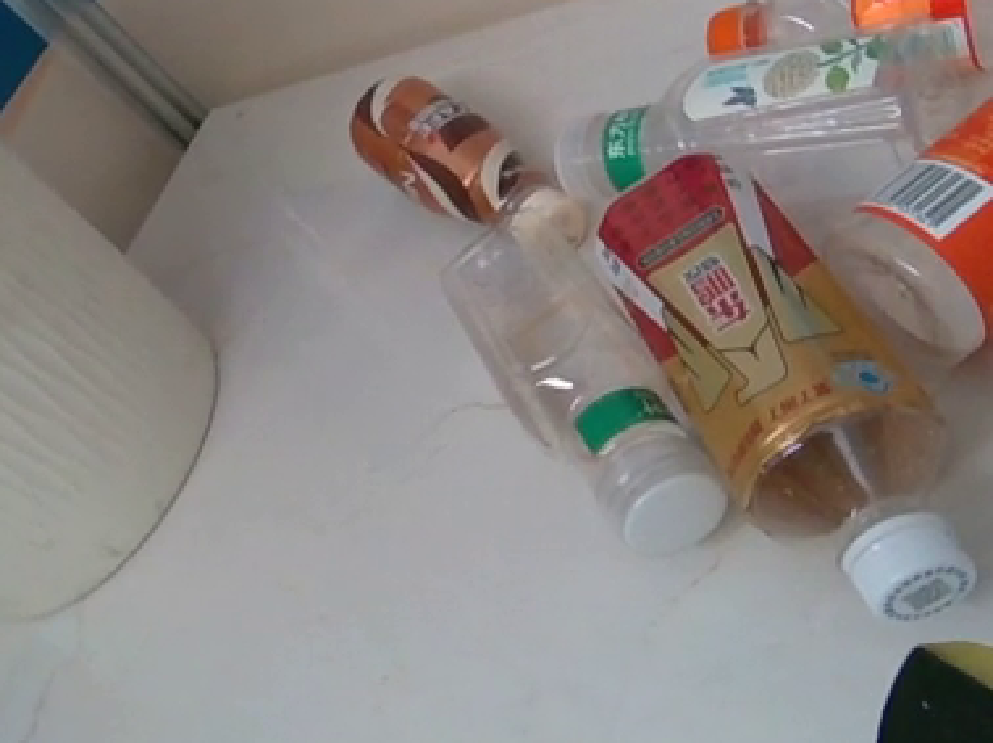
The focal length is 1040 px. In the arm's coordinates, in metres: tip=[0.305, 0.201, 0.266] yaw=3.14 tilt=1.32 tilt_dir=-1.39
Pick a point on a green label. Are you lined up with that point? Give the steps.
Green label: at (626, 408)
Spot straight below the gripper: below the picture
Gap right in the picture ≈ -0.040 m
Gap up in the picture ≈ 0.197 m
Picture right, in the arm's axes = (cos(yaw), sin(yaw)) = (cos(3.14), sin(3.14)) = (-1.000, 0.002)
Picture up, in the arm's axes = (-sin(yaw), cos(yaw)) = (-0.002, -1.000)
Move = gap right · picture right + gap up · picture up = -0.040 · (-1.000, 0.002) + 0.197 · (-0.002, -1.000) = (0.040, -0.197) m
Goal = tip + move = (0.305, 0.201) + (0.040, -0.197) = (0.345, 0.004) m
Length of the move = √(0.040² + (-0.197)²) = 0.201 m
Lined up (within 0.02 m)? 0.201 ≥ 0.02, so no
